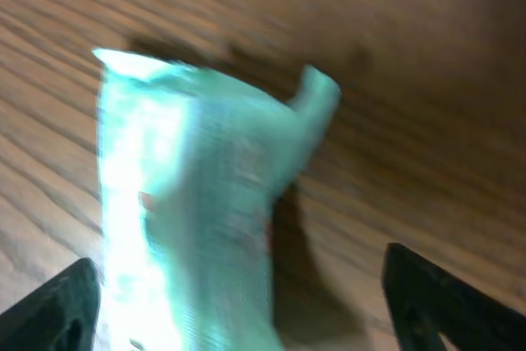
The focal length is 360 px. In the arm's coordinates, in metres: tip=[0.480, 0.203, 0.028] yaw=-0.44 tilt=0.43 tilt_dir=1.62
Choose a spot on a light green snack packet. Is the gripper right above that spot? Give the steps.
Light green snack packet: at (206, 147)
Spot straight below the gripper: (242, 258)
Gap right in the picture ≈ -0.010 m
Gap up in the picture ≈ 0.035 m
Picture right, in the arm's axes = (cos(yaw), sin(yaw)) = (cos(-0.44), sin(-0.44)) = (0.905, -0.426)
Picture up, in the arm's axes = (-sin(yaw), cos(yaw)) = (0.426, 0.905)
Move = gap right · picture right + gap up · picture up = -0.010 · (0.905, -0.426) + 0.035 · (0.426, 0.905) = (0.006, 0.036) m
New position = tip + move = (0.480, 0.203) + (0.006, 0.036) = (0.486, 0.239) m
Distance to move = √(0.006² + 0.036²) = 0.036 m
Lined up (within 0.02 m)? 0.036 ≥ 0.02, so no
